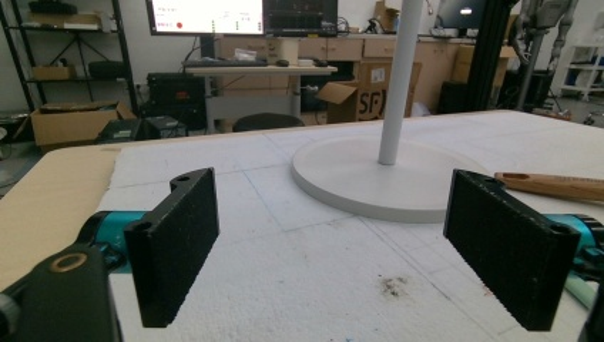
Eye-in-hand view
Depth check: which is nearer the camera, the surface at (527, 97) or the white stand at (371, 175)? the white stand at (371, 175)
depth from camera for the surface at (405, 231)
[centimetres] 23.4 cm
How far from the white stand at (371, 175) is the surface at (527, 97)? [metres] 4.123 m
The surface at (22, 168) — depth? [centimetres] 193.4 cm
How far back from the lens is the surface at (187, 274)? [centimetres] 8.0 cm
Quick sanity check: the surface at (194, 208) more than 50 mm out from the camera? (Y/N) Y
